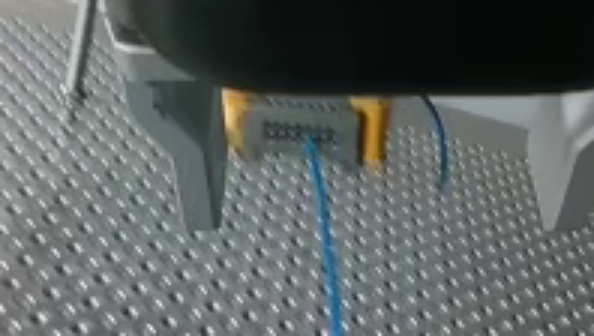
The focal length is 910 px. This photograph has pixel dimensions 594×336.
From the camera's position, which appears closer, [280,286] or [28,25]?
[280,286]

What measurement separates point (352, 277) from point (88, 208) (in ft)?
0.524

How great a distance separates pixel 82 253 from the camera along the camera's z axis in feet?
1.625

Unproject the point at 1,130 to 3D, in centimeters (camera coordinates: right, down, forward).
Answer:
(-18.6, -2.4, 57.7)

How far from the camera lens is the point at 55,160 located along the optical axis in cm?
56.5

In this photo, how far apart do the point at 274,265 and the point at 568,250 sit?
8.88 inches

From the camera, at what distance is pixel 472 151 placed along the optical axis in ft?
2.374

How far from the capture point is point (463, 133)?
748 millimetres

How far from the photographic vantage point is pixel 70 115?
0.616m

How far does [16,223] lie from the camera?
504mm

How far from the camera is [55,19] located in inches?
28.98

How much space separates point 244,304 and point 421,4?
42.0 centimetres

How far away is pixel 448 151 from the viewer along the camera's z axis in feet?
2.332

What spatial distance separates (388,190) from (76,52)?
0.235 metres

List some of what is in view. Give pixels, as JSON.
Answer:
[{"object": "connector", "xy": [304, 130]}]

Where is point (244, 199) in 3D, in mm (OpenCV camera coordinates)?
(-34, 20, 583)
